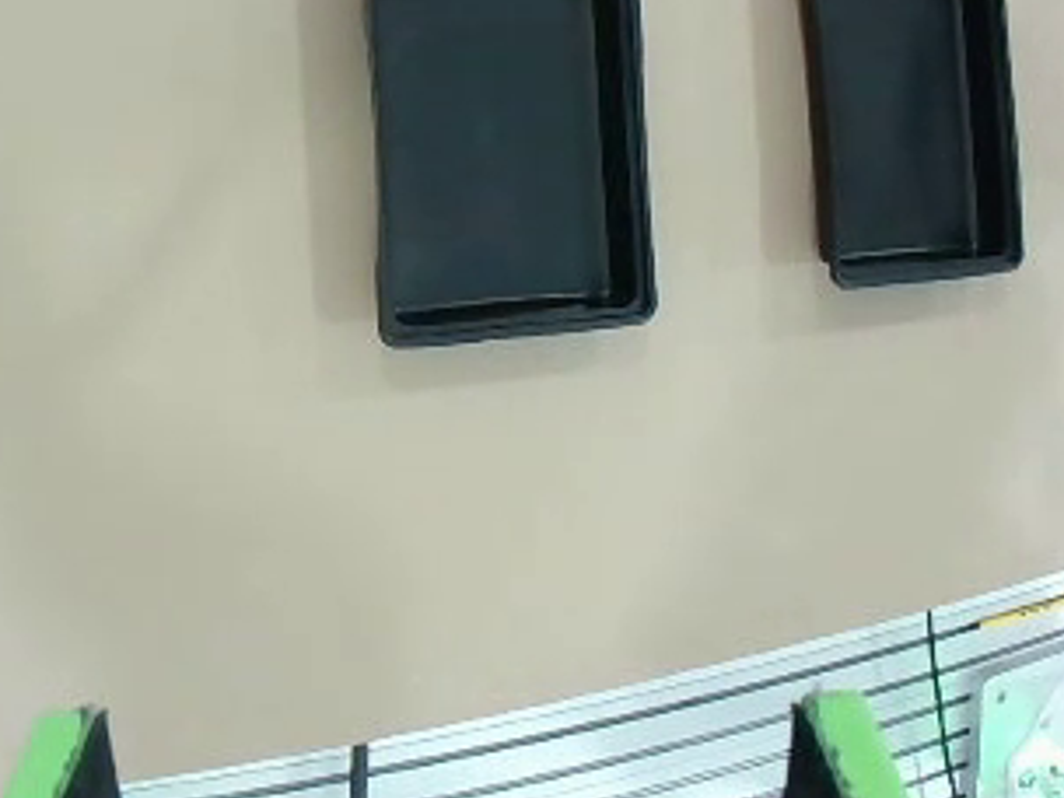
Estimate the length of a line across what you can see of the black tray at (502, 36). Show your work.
True span: about 12.9 cm
Opposite edges: (375, 139), (641, 124)
Span in the image = sqrt((641 - 375)^2 + (139 - 124)^2) = 266 px
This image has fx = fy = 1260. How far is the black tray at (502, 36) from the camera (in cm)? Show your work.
Depth = focal length * true span / span in the image = 1260 * 12.9 / 266 = 61.1 cm
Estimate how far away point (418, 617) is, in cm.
61.6
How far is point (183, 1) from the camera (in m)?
0.55
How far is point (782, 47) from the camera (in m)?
0.65
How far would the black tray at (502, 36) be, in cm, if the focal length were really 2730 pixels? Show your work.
Depth = focal length * true span / span in the image = 2730 * 12.9 / 266 = 132.4 cm
